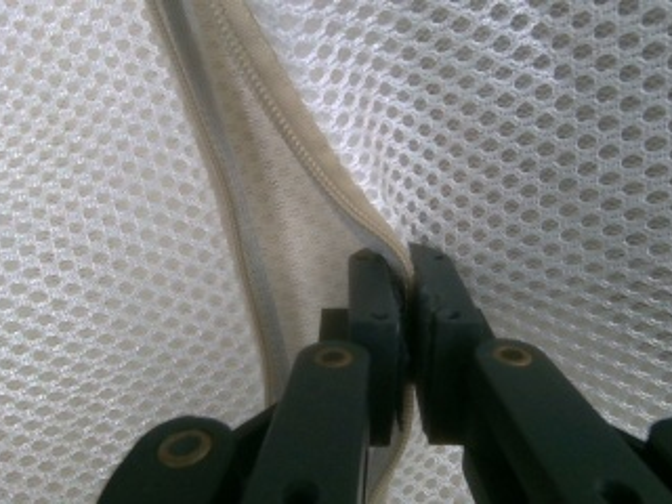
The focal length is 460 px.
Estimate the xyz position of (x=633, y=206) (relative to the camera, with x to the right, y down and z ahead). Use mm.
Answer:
(77, -12, 115)

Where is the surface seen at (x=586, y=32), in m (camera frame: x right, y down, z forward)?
(0.062, -0.054, 0.110)

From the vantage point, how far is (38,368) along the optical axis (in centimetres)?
12.0

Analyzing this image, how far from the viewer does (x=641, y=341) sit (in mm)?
123

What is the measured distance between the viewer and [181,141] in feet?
0.360

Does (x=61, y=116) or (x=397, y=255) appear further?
(x=61, y=116)

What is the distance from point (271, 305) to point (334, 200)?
0.035 m

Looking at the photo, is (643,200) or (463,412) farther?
(643,200)

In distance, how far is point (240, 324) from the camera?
12.4 centimetres

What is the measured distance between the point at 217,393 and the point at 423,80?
0.099m

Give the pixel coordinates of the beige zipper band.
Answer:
(274, 198)

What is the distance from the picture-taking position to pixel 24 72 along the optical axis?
0.127 m

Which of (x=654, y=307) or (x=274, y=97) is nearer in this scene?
(x=274, y=97)

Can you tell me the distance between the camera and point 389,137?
4.08 inches

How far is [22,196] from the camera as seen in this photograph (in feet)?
0.424

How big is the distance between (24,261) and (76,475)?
0.061 m

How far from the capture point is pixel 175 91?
0.346 ft

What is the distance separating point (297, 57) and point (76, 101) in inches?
2.70
